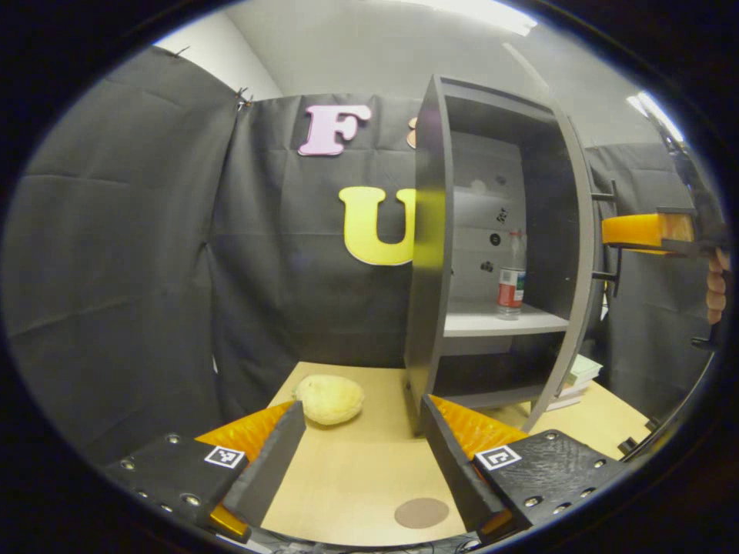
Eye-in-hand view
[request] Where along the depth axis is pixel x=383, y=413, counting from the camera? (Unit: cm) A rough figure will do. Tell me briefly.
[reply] Measured from the camera, pixel x=383, y=413 is 59 cm away.
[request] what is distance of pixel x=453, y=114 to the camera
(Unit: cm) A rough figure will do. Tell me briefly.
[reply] The depth of pixel x=453, y=114 is 53 cm.
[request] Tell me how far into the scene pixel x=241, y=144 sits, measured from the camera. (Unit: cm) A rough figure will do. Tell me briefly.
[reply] The range from the camera to pixel x=241, y=144 is 81 cm.
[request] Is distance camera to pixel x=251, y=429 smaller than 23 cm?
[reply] yes
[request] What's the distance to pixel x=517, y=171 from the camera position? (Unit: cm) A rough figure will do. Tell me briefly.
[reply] The estimated depth of pixel x=517, y=171 from the camera is 68 cm.
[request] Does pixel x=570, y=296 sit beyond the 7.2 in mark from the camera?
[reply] yes
